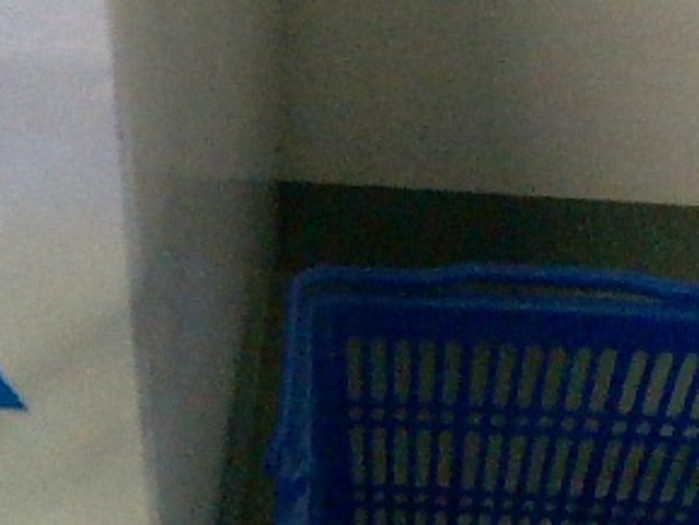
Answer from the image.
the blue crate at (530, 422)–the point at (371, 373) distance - 0.115 m.
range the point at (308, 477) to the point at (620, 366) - 0.247 m.
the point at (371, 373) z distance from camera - 0.644 m.
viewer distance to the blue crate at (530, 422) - 0.671 m.
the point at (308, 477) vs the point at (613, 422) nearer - The point at (308, 477).
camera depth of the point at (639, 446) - 0.680 m.
